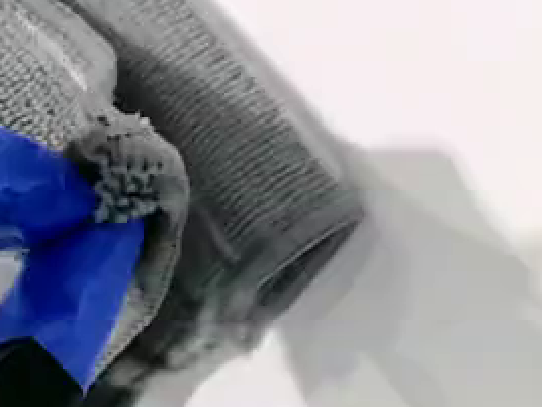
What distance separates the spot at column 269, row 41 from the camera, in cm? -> 16.2
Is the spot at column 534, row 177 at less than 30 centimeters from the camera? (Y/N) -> Y
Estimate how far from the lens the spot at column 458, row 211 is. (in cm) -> 15.6
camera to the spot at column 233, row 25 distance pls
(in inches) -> 6.4
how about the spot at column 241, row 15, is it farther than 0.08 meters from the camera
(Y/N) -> Y
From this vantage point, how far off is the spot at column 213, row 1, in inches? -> 6.5
